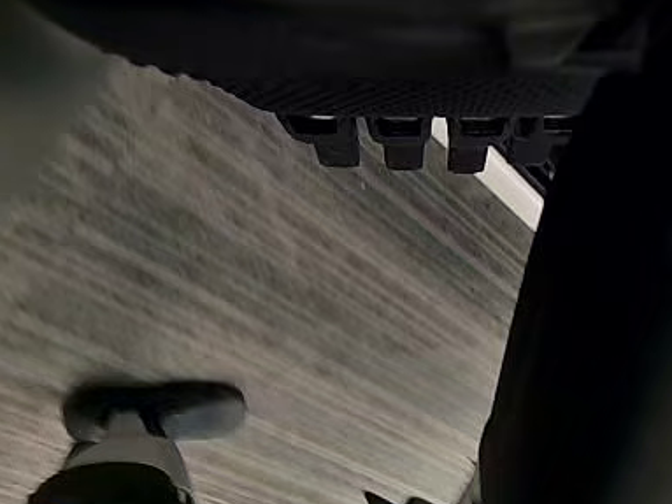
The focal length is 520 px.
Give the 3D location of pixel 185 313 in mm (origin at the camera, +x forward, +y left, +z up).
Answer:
(662, 174, -73)

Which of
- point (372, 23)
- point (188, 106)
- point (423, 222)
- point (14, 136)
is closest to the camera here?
point (372, 23)

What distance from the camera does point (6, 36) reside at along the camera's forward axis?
0.106 m

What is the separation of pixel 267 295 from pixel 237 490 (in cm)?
27.6

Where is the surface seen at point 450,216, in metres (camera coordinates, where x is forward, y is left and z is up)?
(0.748, -0.167, 0.052)

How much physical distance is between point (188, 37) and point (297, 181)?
595mm

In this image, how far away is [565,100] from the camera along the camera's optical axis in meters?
0.069

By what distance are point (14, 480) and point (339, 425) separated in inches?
14.86

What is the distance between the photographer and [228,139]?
2.051 ft

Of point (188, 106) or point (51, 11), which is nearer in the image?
point (51, 11)

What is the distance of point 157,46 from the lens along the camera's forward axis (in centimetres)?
7.2

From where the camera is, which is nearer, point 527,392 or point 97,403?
point 527,392

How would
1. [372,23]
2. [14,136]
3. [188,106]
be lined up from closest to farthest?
1. [372,23]
2. [14,136]
3. [188,106]

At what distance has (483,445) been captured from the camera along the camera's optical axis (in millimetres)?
73

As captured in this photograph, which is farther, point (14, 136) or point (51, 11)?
point (14, 136)

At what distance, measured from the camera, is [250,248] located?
66.1cm

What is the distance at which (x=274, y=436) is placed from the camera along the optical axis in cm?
74.1

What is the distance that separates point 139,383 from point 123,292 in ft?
0.372

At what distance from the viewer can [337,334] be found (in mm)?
733

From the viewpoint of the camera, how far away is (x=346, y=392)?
760mm

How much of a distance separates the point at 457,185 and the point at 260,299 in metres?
0.315

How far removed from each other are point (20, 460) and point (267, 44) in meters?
0.722

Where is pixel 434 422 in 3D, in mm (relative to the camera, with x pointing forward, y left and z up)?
(831, -159, -275)
